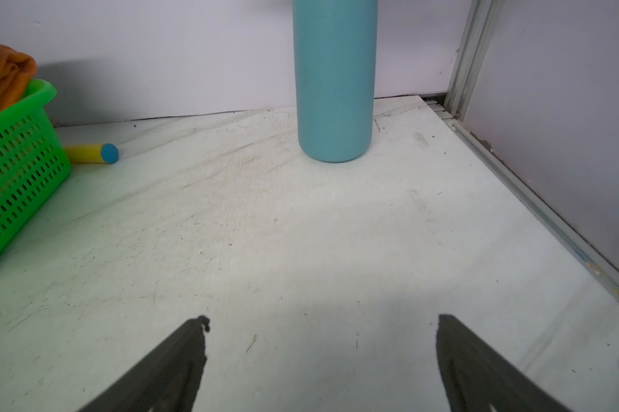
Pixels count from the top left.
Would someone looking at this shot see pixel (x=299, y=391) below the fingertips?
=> Yes.
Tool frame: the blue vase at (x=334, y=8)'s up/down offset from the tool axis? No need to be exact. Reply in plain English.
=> I'd say 0.13 meters up.
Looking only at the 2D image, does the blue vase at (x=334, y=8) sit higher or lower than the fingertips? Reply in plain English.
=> The blue vase at (x=334, y=8) is higher in the 2D image.
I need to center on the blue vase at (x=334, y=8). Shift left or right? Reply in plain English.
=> Pretty sure it's right.
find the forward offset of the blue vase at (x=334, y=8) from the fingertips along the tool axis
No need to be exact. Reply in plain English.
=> About 0.21 meters, forward only.
